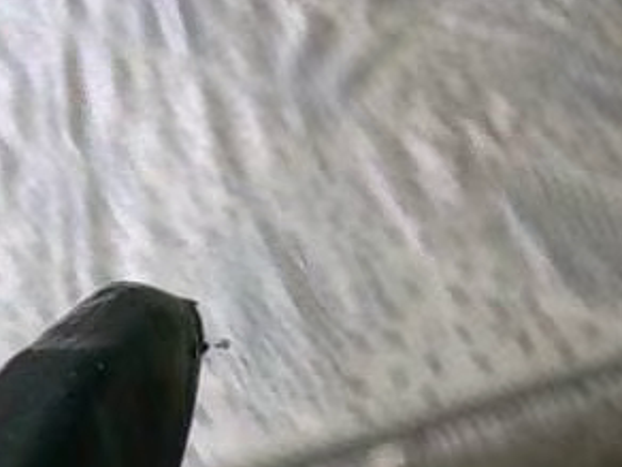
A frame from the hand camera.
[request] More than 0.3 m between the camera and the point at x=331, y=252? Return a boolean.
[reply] true
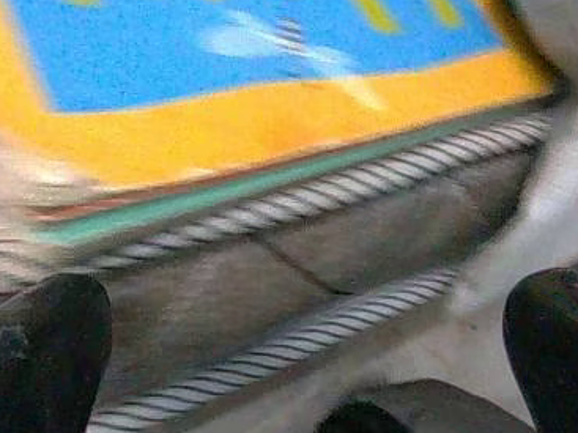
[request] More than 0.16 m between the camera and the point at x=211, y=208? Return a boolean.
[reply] false
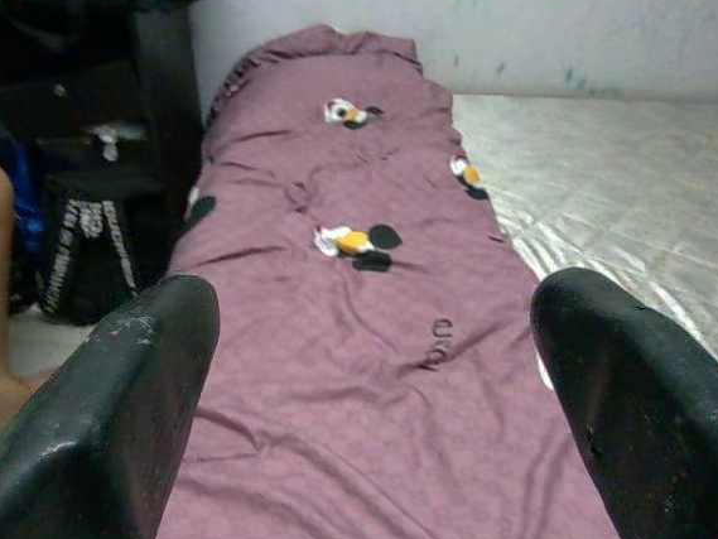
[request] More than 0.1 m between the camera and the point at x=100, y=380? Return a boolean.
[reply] false
